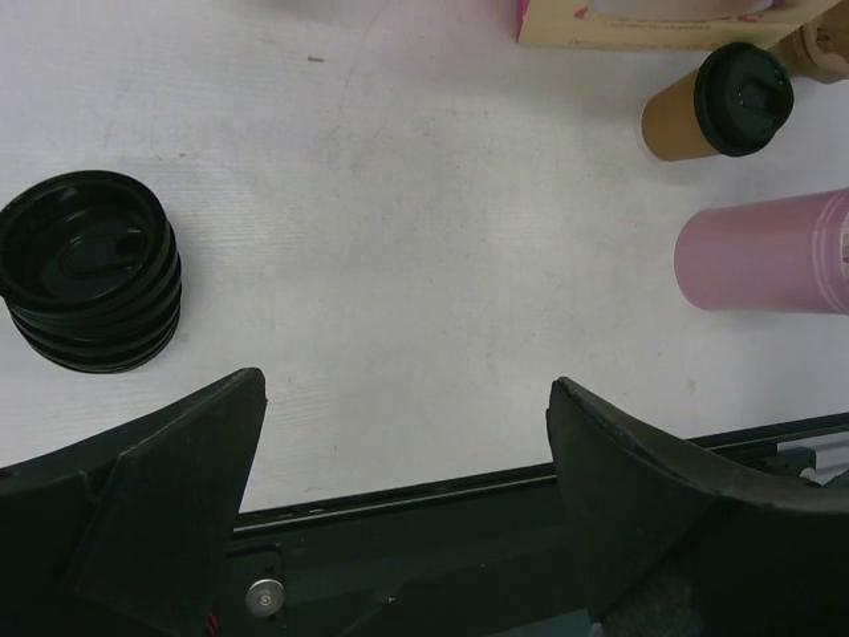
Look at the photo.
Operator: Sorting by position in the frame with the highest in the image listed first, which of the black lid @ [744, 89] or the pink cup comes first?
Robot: The black lid
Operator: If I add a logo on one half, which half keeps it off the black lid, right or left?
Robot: Left
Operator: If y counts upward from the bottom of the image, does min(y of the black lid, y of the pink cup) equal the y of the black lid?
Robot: No
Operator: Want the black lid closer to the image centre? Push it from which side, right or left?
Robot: Right
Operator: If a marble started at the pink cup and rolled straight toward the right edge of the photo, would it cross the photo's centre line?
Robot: No
